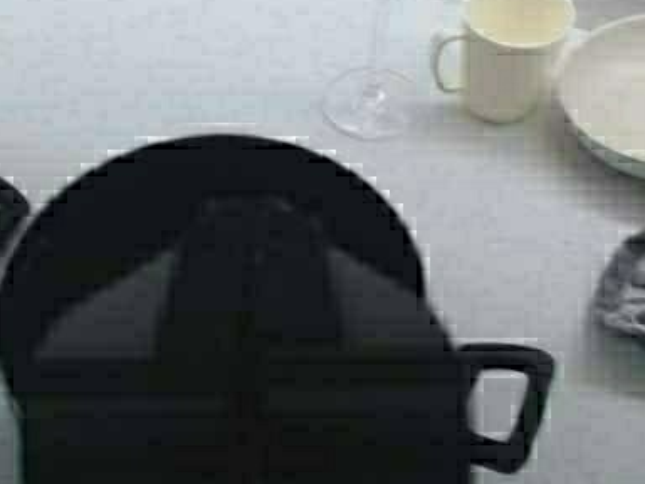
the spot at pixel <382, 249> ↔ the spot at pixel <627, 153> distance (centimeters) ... 19
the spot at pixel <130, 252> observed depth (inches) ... 26
